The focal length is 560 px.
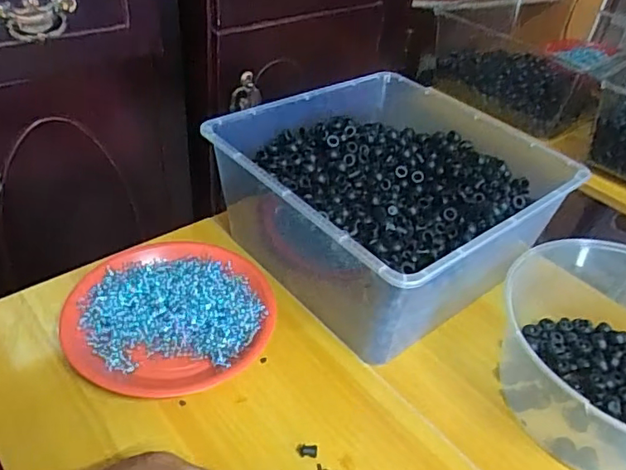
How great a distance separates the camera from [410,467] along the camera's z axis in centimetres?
46.0

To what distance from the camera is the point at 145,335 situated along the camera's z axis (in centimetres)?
52.7

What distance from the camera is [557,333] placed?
0.574 m

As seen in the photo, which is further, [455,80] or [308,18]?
[455,80]

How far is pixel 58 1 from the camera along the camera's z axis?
60.3cm

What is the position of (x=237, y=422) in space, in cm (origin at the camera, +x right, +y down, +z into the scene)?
(-6.6, 16.2, 48.1)

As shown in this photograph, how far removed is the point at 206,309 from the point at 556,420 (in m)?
0.338

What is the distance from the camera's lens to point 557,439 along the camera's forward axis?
488mm

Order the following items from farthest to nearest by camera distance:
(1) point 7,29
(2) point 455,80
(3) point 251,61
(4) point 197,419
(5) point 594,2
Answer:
(5) point 594,2 → (2) point 455,80 → (3) point 251,61 → (1) point 7,29 → (4) point 197,419

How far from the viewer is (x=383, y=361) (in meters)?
0.537

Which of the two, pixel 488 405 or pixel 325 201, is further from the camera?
pixel 325 201

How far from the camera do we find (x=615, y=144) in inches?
33.41

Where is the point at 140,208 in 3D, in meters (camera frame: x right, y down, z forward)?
(-0.242, -0.038, 0.779)

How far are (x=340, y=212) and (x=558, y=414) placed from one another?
0.275 metres

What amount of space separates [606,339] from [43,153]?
68.7 centimetres

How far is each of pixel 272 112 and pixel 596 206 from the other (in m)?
0.547

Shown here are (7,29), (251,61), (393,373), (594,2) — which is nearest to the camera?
(393,373)

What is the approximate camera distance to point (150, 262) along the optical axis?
58.8 centimetres

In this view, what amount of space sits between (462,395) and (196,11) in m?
0.555

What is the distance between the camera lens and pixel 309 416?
0.489 meters

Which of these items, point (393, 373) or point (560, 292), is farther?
point (560, 292)

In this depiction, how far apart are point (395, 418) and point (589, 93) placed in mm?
734

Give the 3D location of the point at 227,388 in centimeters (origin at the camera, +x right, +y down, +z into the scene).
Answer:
(-7.8, 14.0, 50.5)
